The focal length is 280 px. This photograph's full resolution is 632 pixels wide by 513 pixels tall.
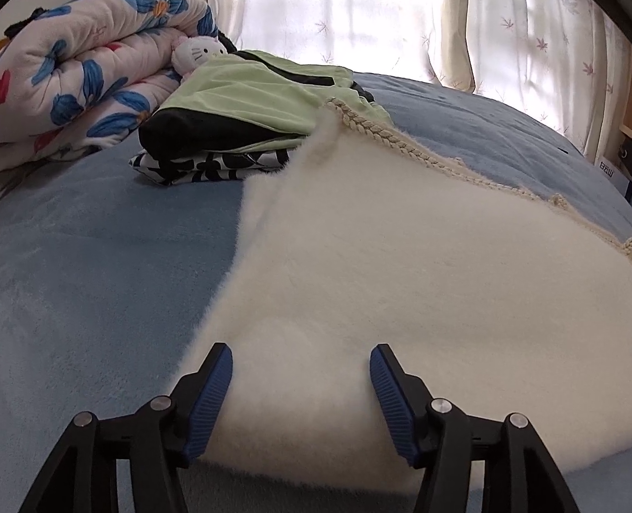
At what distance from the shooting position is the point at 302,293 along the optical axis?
14.5 cm

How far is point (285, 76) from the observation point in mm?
377

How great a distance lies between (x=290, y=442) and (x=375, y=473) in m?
0.04

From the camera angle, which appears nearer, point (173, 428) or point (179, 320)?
point (173, 428)

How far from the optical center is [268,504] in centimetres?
8.1

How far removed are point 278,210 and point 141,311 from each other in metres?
0.11

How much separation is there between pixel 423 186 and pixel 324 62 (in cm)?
101.5

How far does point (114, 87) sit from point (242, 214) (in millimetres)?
503

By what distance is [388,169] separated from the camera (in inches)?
9.25

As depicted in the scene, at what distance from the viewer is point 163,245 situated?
0.20 m

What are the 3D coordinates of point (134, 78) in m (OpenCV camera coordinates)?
(-0.387, -0.407, 0.432)

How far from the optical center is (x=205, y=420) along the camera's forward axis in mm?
71

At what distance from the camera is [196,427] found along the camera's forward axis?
0.213ft

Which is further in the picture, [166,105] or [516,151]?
[516,151]

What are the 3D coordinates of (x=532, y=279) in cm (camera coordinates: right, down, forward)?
(15.7, 1.2, 15.7)

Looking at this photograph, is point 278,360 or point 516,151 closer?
point 278,360

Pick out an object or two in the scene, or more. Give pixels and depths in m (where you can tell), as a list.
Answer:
- folded fluffy cream garment (436,298): 0.147 m
- plush blue cover (71,262): 0.178 m
- rolled floral quilt (61,70)

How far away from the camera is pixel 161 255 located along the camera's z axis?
191 millimetres
